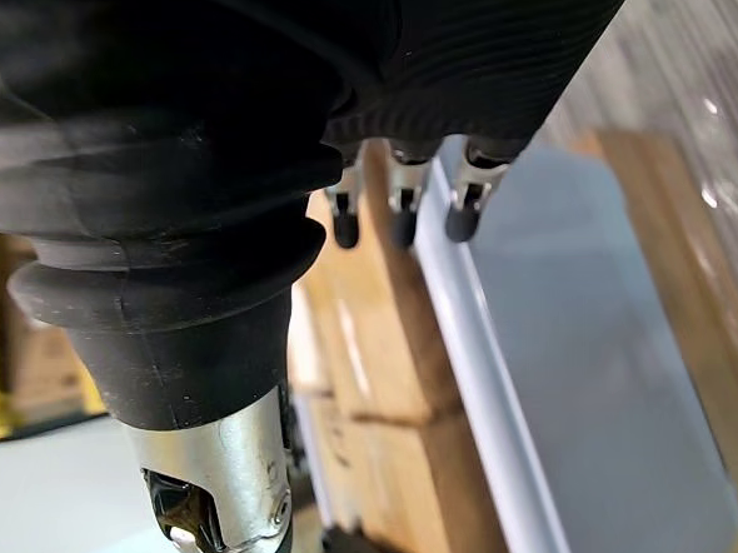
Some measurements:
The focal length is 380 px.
[INFO] relative depth pixel (647, 235) wrt pixel (262, 410): 38 cm.
[INFO] camera range to pixel (230, 410): 6 cm.
[INFO] deeper object, pixel (449, 319) vs pixel (232, 407): Pixel (449, 319).
[INFO] dist pixel (418, 350) to pixel (181, 537): 20 cm.
[INFO] est. distance pixel (230, 410) to pixel (647, 235): 52 cm.
